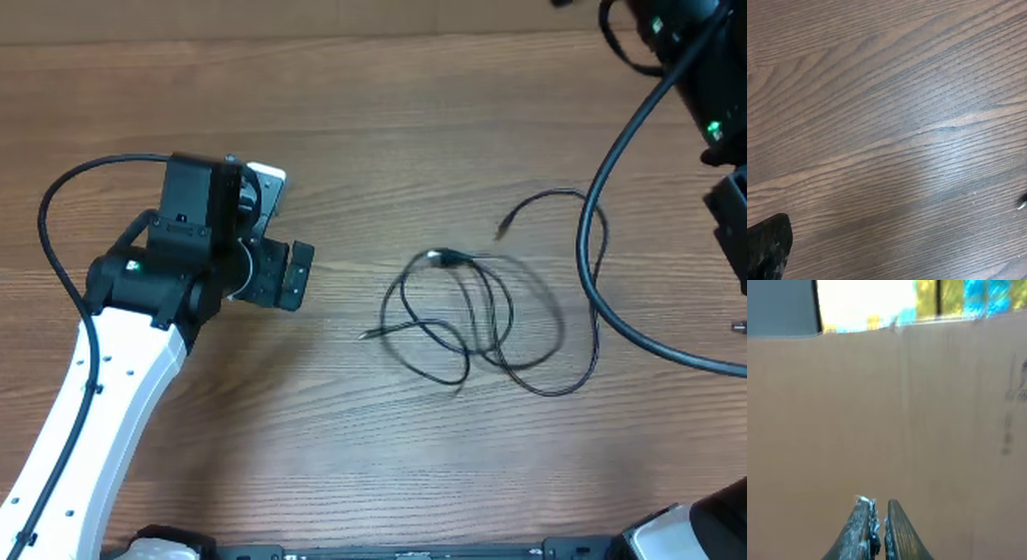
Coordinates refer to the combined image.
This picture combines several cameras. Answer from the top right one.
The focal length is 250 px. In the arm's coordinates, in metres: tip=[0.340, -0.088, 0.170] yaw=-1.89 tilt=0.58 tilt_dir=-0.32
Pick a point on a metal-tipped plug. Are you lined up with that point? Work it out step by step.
Metal-tipped plug: at (1025, 204)
Going straight down, the gripper lands at: (917, 192)
Error right in the image ≈ 0.116 m
Error up in the image ≈ -0.012 m
Image right, in the arm's axes = (cos(yaw), sin(yaw)) = (cos(-1.89), sin(-1.89)) = (-0.314, -0.949)
Image up, in the arm's axes = (-sin(yaw), cos(yaw)) = (0.949, -0.314)
Move = error right × image right + error up × image up = 0.116 × (-0.314, -0.949) + (-0.012) × (0.949, -0.314) = (-0.048, -0.106) m
New position = tip + move = (0.340, -0.088) + (-0.048, -0.106) = (0.292, -0.194) m
Distance to move = √((-0.048)² + (-0.106)²) = 0.116 m
Lined up (within 0.02 m)? 0.116 ≥ 0.02, so no
